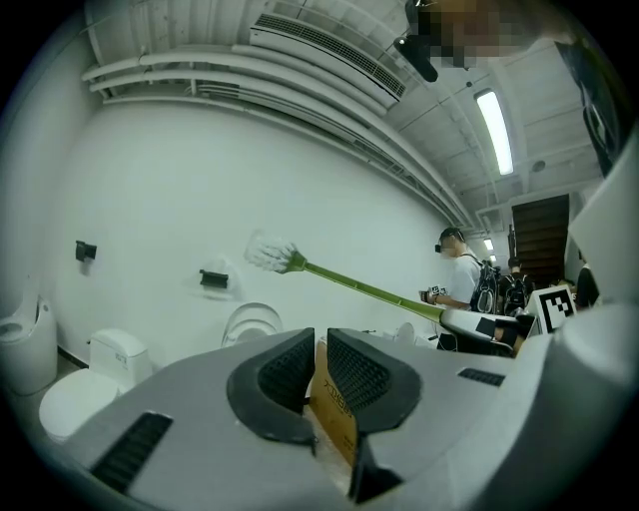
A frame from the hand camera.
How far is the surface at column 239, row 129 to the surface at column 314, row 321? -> 174.7 cm.
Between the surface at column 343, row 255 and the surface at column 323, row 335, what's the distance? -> 71.0 cm.
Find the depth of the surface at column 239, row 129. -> 98.7 cm.
